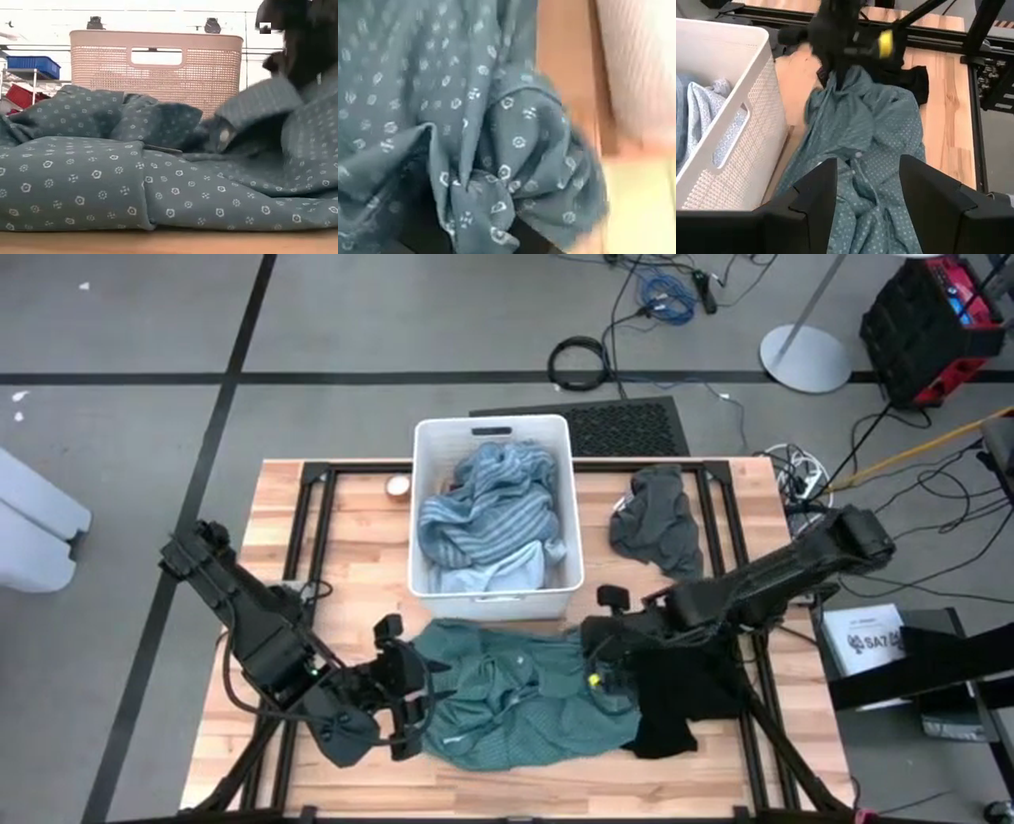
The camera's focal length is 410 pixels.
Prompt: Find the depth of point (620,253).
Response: 21.0 centimeters.

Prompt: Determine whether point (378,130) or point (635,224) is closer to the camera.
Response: Point (378,130).

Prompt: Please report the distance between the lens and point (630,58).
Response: 20.2 centimeters.

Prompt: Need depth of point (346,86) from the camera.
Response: 14.7 centimeters.

